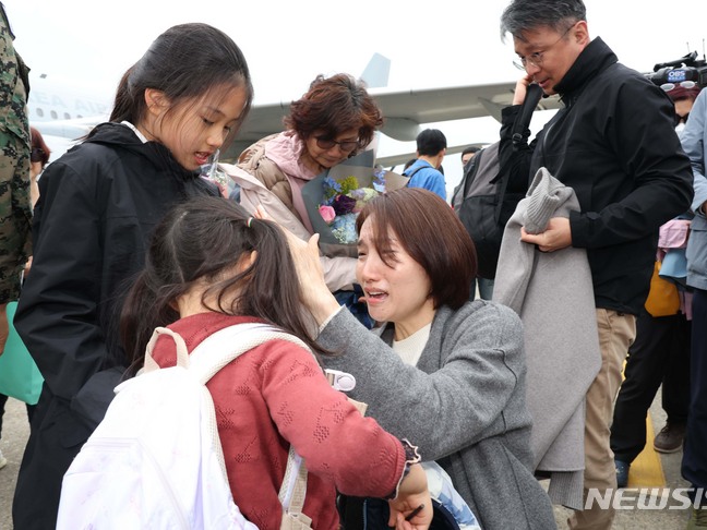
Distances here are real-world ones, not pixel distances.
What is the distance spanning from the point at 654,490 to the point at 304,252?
103 inches

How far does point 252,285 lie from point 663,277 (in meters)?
2.73

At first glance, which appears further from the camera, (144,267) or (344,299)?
(344,299)

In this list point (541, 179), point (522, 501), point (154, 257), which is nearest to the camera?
point (154, 257)

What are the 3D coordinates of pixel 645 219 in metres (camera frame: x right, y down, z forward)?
(0.98, -0.15, 2.09)

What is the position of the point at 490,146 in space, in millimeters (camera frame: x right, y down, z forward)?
(611, -529, 2783)

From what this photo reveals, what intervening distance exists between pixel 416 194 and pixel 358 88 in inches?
42.7

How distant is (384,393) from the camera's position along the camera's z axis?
55.9 inches

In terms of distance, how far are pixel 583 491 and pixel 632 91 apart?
137cm

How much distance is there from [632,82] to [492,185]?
0.67 metres

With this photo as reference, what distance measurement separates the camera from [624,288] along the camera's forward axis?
7.17 feet

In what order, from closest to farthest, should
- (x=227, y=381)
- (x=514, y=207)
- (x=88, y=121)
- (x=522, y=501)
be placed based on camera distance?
(x=227, y=381) → (x=522, y=501) → (x=514, y=207) → (x=88, y=121)

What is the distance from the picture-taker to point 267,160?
8.62 feet

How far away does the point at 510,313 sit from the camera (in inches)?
68.3

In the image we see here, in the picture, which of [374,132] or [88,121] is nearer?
[374,132]

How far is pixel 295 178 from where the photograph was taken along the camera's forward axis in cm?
261

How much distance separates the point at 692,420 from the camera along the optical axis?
2.73 meters

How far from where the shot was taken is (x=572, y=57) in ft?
7.58

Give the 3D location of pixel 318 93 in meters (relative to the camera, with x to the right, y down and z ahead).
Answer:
(-0.15, -0.72, 2.62)

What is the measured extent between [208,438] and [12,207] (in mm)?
1272

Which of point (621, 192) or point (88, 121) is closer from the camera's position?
point (621, 192)

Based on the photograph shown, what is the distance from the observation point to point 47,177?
4.93ft

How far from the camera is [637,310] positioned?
7.18 ft
